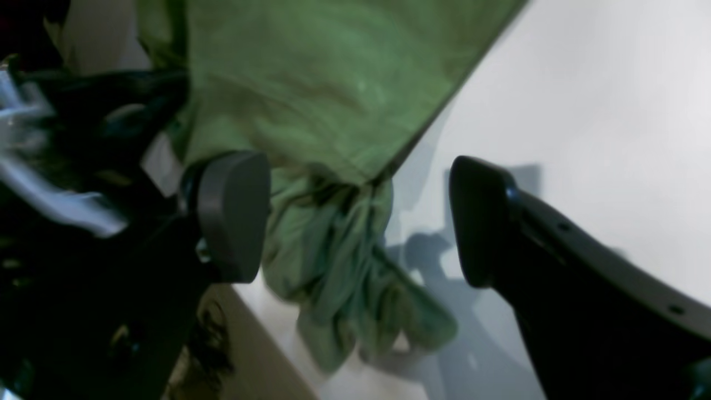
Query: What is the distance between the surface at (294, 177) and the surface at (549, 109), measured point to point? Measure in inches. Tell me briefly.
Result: Straight line: 4.9 inches.
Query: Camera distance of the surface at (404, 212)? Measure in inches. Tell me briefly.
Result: Somewhere near 6.7 inches.
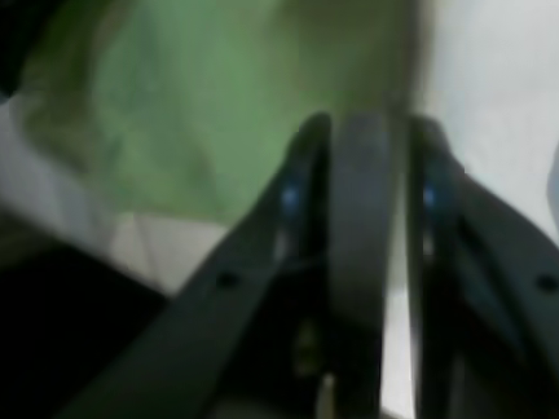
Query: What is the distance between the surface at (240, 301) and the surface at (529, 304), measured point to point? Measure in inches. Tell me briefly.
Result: Straight line: 1.2 inches.
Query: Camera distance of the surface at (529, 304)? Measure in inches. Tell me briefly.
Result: Somewhere near 2.9 inches.
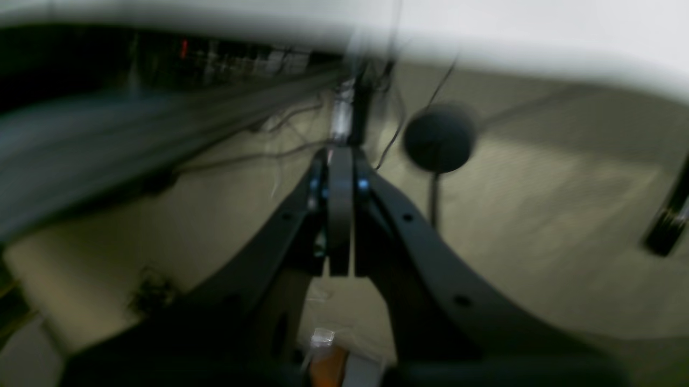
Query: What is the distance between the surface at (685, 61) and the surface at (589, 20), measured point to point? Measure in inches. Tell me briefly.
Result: Straight line: 2.1 inches.
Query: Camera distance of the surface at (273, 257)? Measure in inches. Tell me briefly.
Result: Somewhere near 2.7 inches.
